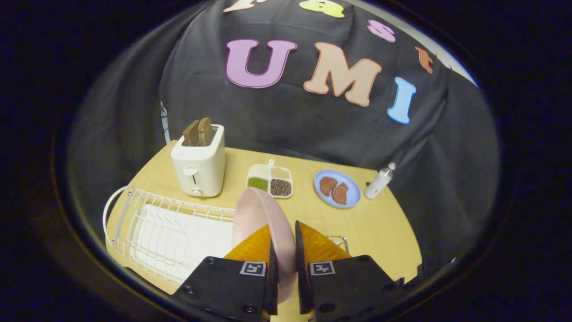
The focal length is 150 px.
- Quick sanity check: the tabletop at (380, 224) more than 1100 mm out from the camera? Return a boolean.
= False
- How far from the camera would you say the spot at pixel (299, 176) is? Measure in mm. Just the number.
= 581
- What's the z-distance of the spot at pixel (369, 150) from the camera? Measure in mm. Just the number.
= 740
- The spot at pixel (227, 235) closer than the spot at pixel (191, 107)? Return a boolean.
= True
- Measure how far the spot at pixel (227, 235) and the tabletop at (380, 224) are from each other. Measure in mm. Just the number.
= 517
- Tell me if the spot at pixel (272, 192) is nearer to the camera than 210 mm. Return a boolean.
= False
- Which sits in front relative to the camera, the spot at pixel (340, 229) or the spot at pixel (179, 99)?
= spot at pixel (340, 229)
